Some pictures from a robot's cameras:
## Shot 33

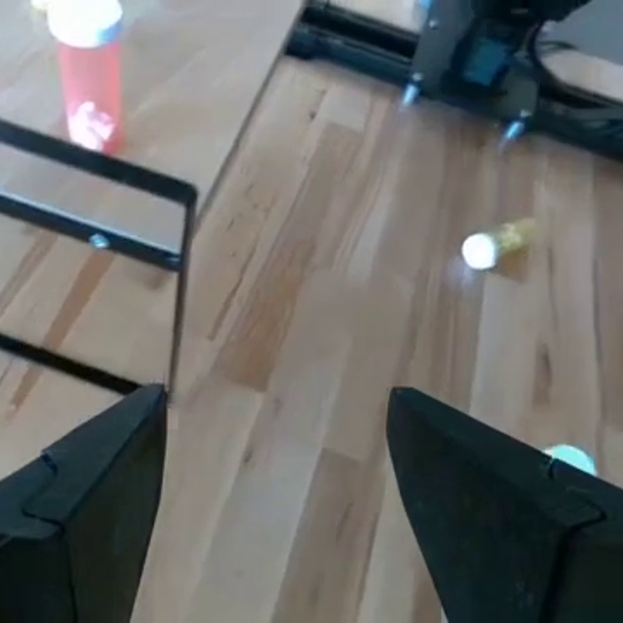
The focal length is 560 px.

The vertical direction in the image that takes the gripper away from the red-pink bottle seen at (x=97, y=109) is down.
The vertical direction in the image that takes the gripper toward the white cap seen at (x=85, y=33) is up.
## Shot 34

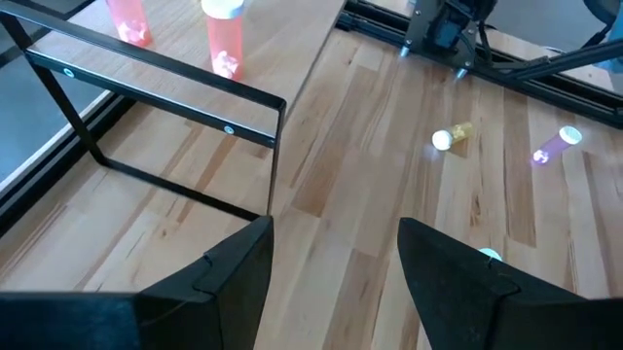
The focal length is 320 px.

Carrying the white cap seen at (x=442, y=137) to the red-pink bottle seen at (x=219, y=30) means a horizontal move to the left in the frame.
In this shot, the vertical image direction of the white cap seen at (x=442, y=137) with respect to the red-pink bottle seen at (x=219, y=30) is down.
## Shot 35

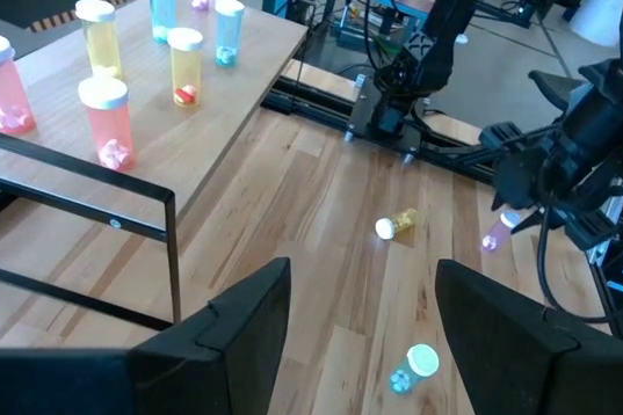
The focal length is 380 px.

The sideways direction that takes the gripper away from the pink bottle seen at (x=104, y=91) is right.
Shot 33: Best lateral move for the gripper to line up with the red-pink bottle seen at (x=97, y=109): left.
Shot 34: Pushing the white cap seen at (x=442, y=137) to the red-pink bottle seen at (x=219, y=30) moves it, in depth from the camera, closer
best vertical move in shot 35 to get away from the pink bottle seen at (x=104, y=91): down
